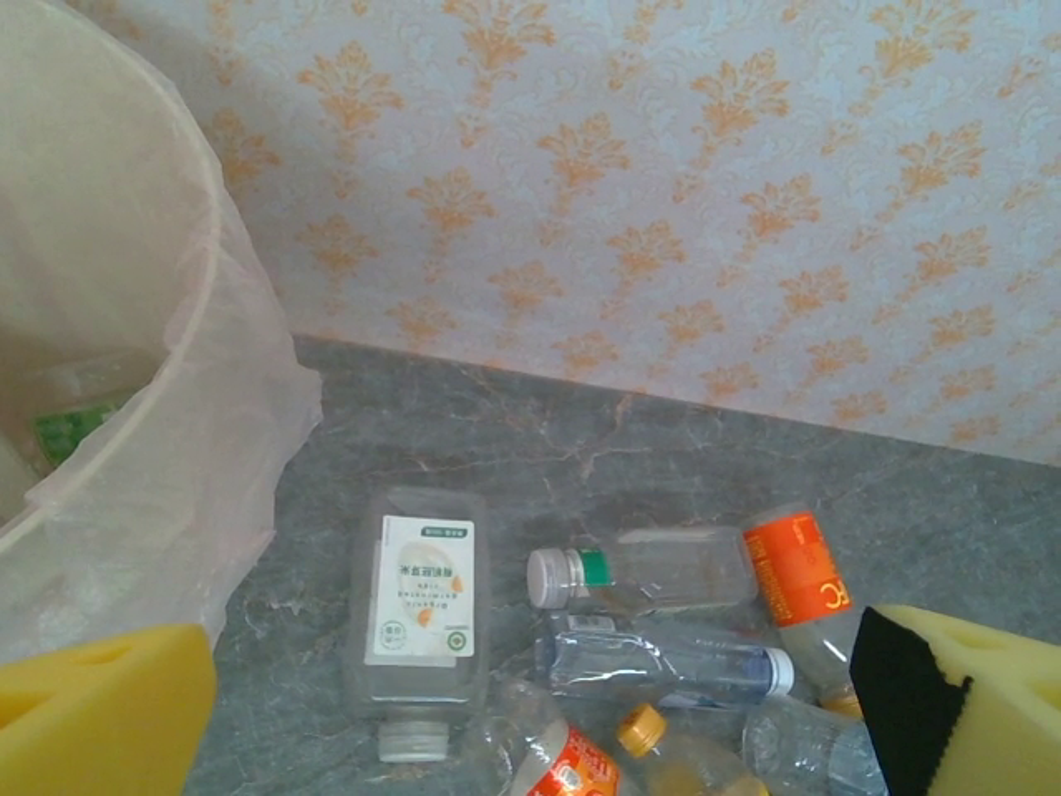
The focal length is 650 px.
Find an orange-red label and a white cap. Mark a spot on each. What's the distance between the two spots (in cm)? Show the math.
Orange-red label: at (801, 584), depth ≈ 48.3 cm
White cap: at (406, 742), depth ≈ 36.6 cm
Difference in the image plane ≈ 27.9 cm
Depth difference = 48.3 − 36.6 = 11.7 cm
Distance = √(difference in the image plane² + depth difference²) = √(27.9² + 11.7²) = 30.3 cm
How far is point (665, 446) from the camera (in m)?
0.585
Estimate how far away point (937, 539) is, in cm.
62.0
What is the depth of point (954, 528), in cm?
63.4
